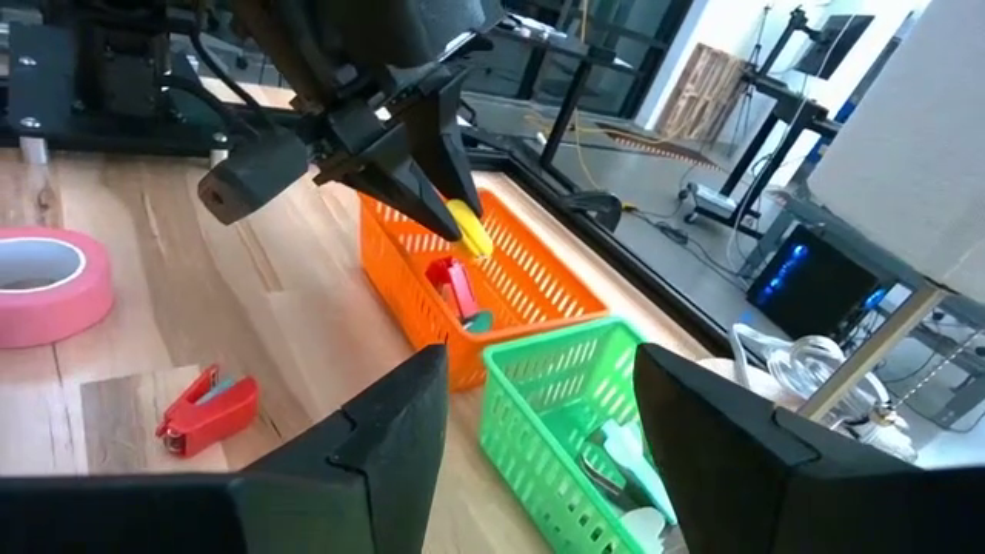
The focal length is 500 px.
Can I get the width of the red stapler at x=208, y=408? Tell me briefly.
About 2.7 cm.

